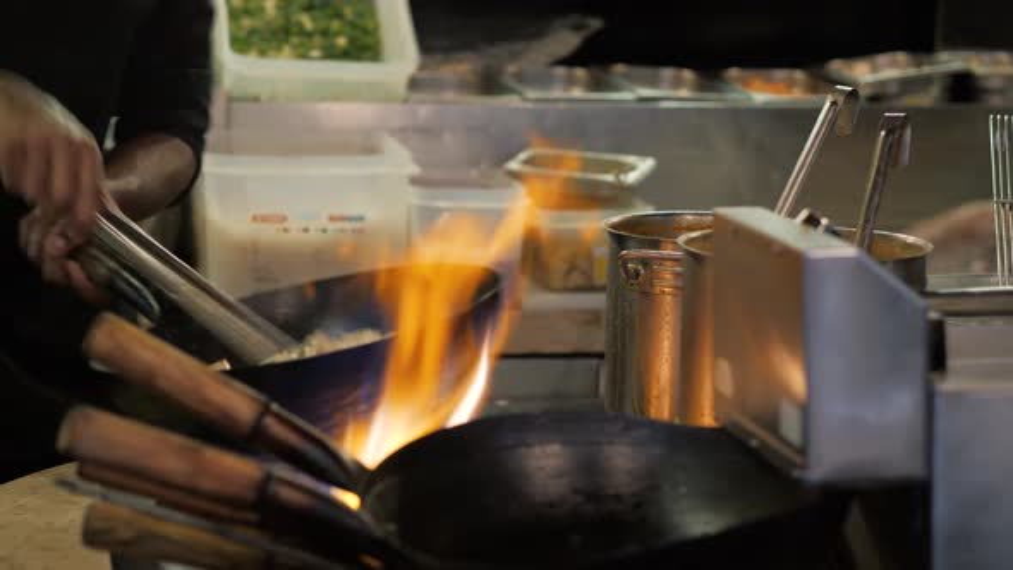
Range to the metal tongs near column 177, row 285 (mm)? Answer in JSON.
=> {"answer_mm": 1651}
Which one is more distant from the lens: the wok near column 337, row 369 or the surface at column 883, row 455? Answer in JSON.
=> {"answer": "wok near column 337, row 369"}
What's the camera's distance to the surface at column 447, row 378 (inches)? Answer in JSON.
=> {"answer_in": 64.8}
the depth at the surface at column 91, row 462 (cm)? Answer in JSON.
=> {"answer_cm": 119.8}
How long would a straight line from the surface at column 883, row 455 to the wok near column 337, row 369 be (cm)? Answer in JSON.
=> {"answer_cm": 47.2}
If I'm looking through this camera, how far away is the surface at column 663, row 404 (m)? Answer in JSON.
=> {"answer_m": 1.606}
